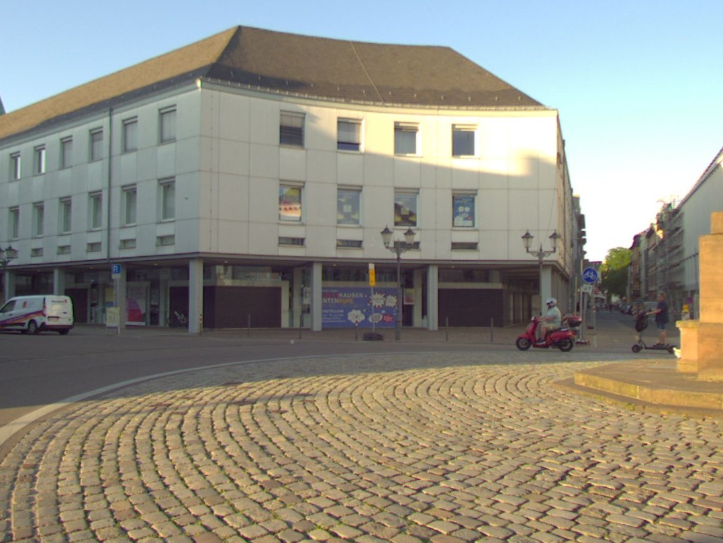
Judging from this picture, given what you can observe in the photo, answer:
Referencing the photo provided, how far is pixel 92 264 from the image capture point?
118ft

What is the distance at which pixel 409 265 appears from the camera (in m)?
36.0

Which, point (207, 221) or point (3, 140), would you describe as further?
point (3, 140)

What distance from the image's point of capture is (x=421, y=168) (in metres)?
35.9

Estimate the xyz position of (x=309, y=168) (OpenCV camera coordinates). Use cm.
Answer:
(-264, -508, 3385)

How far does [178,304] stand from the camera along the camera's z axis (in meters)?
36.1

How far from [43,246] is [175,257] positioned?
1249 cm

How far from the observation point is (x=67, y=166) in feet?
125

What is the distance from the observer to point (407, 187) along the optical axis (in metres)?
35.7

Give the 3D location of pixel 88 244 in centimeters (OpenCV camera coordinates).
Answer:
(-1513, -144, 3615)

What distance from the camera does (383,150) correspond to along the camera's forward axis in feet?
116

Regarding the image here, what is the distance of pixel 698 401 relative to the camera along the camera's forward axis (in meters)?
7.83

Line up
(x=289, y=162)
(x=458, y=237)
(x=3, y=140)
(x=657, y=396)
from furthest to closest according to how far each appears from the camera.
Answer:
(x=3, y=140) → (x=458, y=237) → (x=289, y=162) → (x=657, y=396)

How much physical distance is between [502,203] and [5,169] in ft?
104

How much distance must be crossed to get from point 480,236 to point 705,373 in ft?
90.6

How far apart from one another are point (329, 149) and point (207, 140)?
654 centimetres

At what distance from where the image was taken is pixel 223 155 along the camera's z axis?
1240 inches

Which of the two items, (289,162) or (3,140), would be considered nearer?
(289,162)

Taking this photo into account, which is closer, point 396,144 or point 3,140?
point 396,144

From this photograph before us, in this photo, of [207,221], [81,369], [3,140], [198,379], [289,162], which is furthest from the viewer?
[3,140]

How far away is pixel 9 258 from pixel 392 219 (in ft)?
67.1

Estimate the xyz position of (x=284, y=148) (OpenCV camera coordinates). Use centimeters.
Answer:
(-387, -604, 3351)

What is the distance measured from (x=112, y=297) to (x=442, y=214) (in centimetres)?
2033
